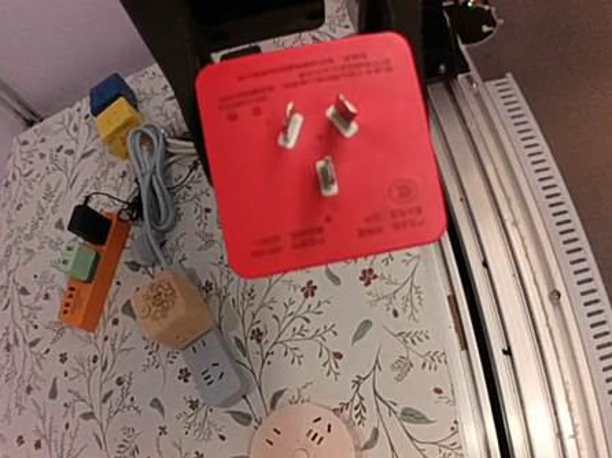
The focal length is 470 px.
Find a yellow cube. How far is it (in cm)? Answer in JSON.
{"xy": [120, 118], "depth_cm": 61.3}
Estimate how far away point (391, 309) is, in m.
0.456
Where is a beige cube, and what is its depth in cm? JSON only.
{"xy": [174, 317], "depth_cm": 42.6}
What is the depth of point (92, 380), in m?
0.527
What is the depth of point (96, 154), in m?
0.691
